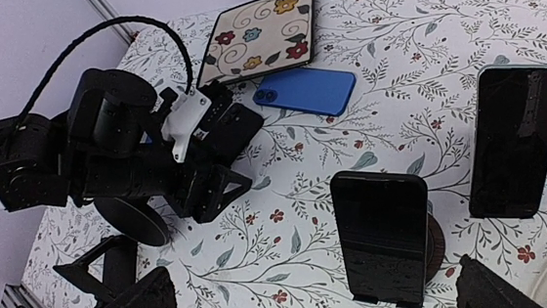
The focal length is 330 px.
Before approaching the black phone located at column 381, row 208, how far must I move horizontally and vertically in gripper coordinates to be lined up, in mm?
right by 49 and down by 69
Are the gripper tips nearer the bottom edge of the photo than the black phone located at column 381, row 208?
yes
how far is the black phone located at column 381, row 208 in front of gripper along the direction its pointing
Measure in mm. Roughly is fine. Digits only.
116
